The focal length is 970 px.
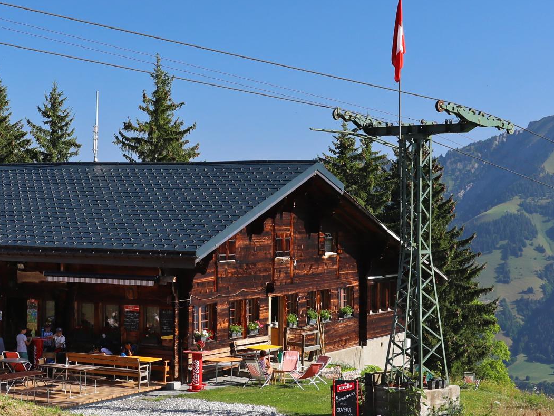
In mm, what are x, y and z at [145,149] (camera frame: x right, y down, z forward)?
(-8911, -3949, 64534)

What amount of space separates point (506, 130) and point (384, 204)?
102ft

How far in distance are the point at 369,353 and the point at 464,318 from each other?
1743 cm

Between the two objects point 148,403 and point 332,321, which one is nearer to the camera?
point 148,403

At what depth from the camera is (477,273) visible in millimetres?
53290

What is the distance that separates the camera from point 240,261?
1170 inches

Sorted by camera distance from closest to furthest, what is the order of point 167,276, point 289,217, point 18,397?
1. point 18,397
2. point 167,276
3. point 289,217

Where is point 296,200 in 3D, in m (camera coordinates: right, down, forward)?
(0.63, -0.29, 32.72)

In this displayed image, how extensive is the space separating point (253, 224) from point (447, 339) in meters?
24.5

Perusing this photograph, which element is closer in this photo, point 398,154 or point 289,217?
point 398,154

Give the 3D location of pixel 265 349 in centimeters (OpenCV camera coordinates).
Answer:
(-40, 431, 3023)

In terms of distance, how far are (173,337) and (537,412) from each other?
31.6 feet

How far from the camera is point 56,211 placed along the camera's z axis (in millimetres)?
30168

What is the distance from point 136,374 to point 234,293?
14.8ft

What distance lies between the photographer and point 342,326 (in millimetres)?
36166

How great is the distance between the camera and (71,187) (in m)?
32.6

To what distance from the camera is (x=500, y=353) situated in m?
64.6

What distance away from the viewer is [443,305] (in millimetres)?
51403

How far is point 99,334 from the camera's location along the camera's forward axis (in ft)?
92.2

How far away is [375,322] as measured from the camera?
38.9 meters

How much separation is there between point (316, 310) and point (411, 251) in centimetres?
1110

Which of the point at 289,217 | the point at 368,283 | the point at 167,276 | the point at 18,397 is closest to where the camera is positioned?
the point at 18,397

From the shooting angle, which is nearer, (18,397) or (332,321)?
(18,397)
